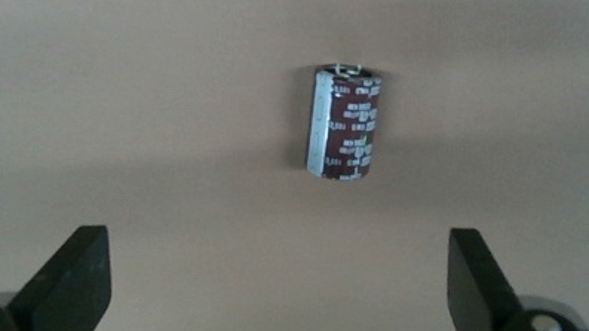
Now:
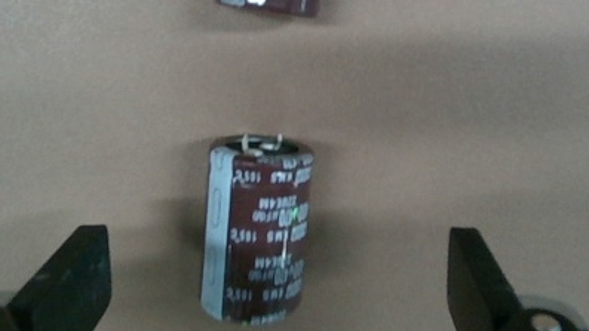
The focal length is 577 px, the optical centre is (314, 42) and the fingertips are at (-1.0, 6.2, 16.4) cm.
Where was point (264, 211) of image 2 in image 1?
[351, 111]
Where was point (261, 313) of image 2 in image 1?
[346, 174]
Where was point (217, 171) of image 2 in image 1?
[321, 86]
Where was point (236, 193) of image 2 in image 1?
[334, 100]
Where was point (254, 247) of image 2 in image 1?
[343, 133]
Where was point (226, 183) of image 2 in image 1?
[328, 93]
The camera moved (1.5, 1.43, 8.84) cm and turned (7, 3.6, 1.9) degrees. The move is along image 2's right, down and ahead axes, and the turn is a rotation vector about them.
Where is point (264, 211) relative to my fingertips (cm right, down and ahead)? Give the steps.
In image 1: (351, 111)
Lens distortion: small
With the camera's turn undone = (351, 111) rotated by (-7, -3.6, -1.9) degrees = (319, 183)
Parallax in x = 319 - 264 = 55 px
Pixels from centre = 319 - 314 = 5 px
Depth = (focal length * move right - pixels from centre * move ahead) / parallax = (577 * 1.5 - 5 * 8.84) / 55 = (865.5 - 44.2) / 55 = 821.3 / 55 = 14.9 cm
Right of the camera = (x - centre x) * depth / focal length = (264 - 314) * 14.9 / 577 = -1.3 cm
Down from the camera = (y - centre y) * depth / focal length = (211 - 42) * 14.9 / 577 = 4.4 cm
From the fingertips = (right, down, depth) - fingertips = (-1.3, 4.4, 14.9) - (-1.0, 6.2, 16.4) = (-0.3, -1.8, -1.5) cm
Between the fingers? no
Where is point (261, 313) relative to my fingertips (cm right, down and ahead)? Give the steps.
In image 1: (346, 174)
Lens distortion: small
With the camera's turn undone = (346, 174) rotated by (-7, -3.6, -1.9) degrees = (316, 250)
Parallax in y = 250 - 313 = -63 px
Pixels from centre = 250 - 42 = 208 px
Depth = (focal length * move down - pixels from centre * move ahead) / parallax = (577 * 1.43 - 208 * 8.84) / (-63) = (825.11 - 1838.72) / (-63) = -1013.61 / (-63) = 16.1 cm
Right of the camera = (x - centre x) * depth / focal length = (261 - 314) * 16.1 / 577 = -1.5 cm
Down from the camera = (y - centre y) * depth / focal length = (313 - 42) * 16.1 / 577 = 7.6 cm
From the fingertips = (right, down, depth) - fingertips = (-1.5, 7.6, 16.1) - (-1.0, 6.2, 16.4) = (-0.5, 1.4, -0.3) cm
Between the fingers? maybe
